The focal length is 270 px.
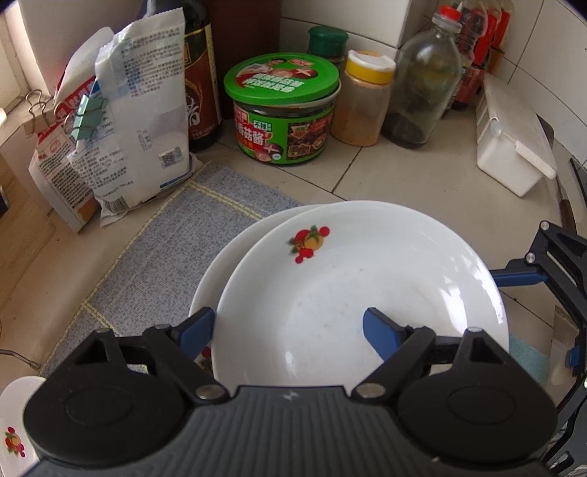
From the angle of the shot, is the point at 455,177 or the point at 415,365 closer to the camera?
the point at 415,365

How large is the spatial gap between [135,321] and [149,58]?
0.645 ft

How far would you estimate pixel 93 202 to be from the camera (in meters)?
0.208

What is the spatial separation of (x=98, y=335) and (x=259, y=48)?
30.0 centimetres

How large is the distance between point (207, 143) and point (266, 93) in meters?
0.098

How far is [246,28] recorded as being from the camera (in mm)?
210

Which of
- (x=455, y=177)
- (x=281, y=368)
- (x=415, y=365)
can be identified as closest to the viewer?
(x=415, y=365)

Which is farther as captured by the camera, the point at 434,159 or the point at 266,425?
the point at 434,159

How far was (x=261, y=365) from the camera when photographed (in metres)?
0.139

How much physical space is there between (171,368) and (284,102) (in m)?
0.193

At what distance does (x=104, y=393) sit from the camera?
0.049 meters

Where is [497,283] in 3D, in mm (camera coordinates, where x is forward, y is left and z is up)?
(140, -135, -24)

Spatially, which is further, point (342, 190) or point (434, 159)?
point (434, 159)

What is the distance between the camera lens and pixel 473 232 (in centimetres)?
23.8

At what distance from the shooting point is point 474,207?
255mm

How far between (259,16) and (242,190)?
0.195 m

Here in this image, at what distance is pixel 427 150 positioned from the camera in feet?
0.960

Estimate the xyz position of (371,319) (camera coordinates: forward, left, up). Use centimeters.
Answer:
(13.2, -4.1, -3.7)

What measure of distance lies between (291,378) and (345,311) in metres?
0.051

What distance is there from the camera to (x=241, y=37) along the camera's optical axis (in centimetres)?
21.3

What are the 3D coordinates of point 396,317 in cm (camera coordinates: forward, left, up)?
(16.0, -6.7, -4.5)

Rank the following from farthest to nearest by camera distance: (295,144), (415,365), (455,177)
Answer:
(455,177), (295,144), (415,365)

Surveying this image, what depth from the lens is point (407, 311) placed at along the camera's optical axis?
6.36 inches
